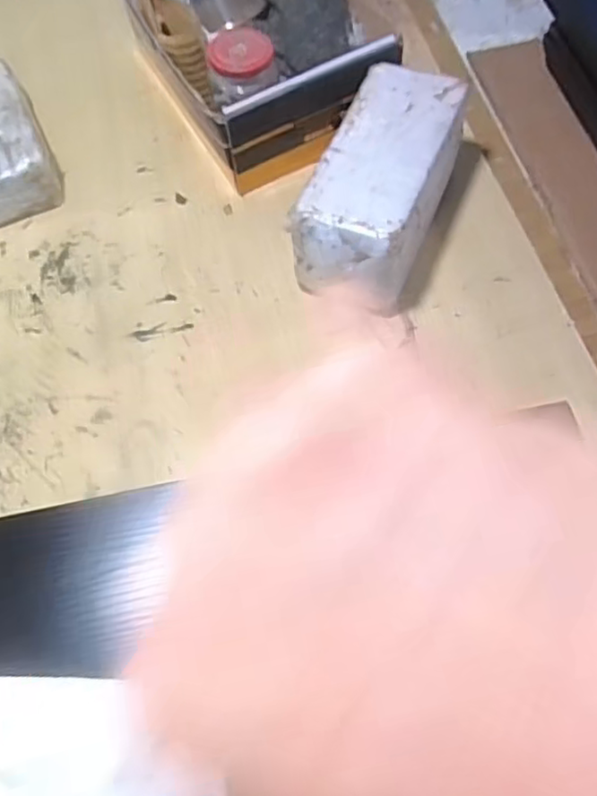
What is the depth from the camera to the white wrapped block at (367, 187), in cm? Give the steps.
Edges: (406, 67), (310, 293)
True size across the view: about 23.8 cm
Size in pixels = sqrt((406 - 310)^2 + (293 - 67)^2) = 246 px
Focal length: about 650 px
Depth = focal length * true size / size in pixels = 650 * 23.8 / 246 = 62.9 cm
